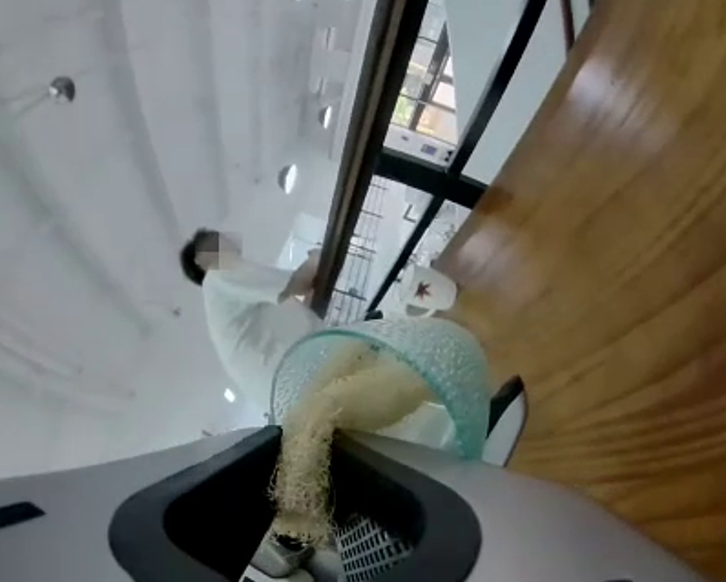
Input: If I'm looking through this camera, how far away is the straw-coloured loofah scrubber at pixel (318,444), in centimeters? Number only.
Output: 9
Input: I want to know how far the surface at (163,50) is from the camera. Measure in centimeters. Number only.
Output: 195
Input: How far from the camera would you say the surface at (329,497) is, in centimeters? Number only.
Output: 9
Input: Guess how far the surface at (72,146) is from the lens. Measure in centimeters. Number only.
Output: 150
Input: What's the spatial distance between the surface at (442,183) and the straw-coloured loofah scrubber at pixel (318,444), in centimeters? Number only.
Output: 61
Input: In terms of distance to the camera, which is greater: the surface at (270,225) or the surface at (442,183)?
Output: surface at (270,225)
